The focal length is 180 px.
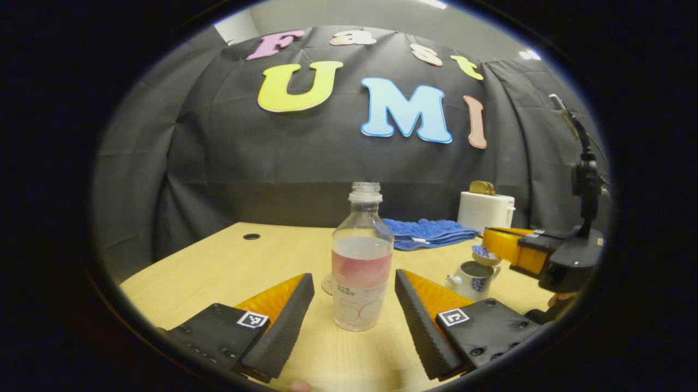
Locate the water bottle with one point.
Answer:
(362, 260)

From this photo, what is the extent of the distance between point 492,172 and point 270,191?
976mm

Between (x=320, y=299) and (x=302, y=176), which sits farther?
(x=302, y=176)

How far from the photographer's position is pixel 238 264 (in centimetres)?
31.5

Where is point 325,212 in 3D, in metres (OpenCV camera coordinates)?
(-0.080, 0.051, 0.610)

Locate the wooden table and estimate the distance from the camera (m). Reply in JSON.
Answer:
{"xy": [229, 267], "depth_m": 0.294}

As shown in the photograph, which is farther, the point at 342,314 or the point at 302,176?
the point at 302,176

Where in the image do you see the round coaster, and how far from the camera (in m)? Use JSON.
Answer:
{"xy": [328, 285], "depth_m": 0.280}

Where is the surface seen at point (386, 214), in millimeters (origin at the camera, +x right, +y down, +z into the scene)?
(137, 64, 618)

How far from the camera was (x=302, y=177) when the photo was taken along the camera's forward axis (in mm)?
577

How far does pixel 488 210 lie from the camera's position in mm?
466

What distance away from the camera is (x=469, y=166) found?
60.2 cm

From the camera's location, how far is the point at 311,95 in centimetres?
53.7

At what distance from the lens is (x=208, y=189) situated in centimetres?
55.6

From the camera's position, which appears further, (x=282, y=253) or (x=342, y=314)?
(x=282, y=253)

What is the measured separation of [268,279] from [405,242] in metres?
0.37

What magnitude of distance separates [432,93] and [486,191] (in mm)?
509

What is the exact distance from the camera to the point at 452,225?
0.55m

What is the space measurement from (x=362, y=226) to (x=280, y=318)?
10.6 cm

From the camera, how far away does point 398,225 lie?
55.7cm

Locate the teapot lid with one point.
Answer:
[485,254]

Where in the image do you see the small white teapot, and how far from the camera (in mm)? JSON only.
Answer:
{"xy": [473, 279], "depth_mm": 168}
